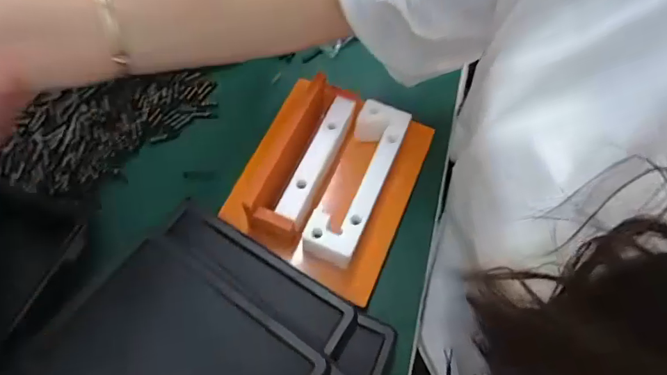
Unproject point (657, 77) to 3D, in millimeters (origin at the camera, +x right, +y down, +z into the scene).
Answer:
(138, -47, 196)

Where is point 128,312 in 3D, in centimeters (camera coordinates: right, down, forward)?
(-14.1, 8.6, 31.9)

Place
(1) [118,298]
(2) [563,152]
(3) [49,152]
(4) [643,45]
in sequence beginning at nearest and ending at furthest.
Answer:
(4) [643,45], (2) [563,152], (1) [118,298], (3) [49,152]

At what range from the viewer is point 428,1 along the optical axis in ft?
0.96

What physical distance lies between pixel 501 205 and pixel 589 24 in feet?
0.35

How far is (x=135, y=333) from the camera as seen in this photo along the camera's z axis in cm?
31.4

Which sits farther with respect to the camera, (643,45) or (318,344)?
(318,344)

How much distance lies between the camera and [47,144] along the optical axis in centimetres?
40.6

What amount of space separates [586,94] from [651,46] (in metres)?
0.03

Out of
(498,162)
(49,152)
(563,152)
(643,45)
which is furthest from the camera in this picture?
(49,152)

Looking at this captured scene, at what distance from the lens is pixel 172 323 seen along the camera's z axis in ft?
1.06

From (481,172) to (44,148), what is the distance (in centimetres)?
36.5

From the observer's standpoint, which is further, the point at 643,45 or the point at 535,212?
the point at 535,212

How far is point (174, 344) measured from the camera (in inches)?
12.47

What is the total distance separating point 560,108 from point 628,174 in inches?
2.07

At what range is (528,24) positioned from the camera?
26.6 centimetres

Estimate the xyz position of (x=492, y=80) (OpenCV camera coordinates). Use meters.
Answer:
(0.104, -0.070, 0.302)

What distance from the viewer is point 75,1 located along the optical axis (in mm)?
264

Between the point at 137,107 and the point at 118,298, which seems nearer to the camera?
the point at 118,298

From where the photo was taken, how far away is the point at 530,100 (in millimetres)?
259

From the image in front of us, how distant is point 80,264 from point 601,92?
36.6cm

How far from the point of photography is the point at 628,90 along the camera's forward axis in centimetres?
20.7

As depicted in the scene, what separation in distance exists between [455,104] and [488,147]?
6.99 inches
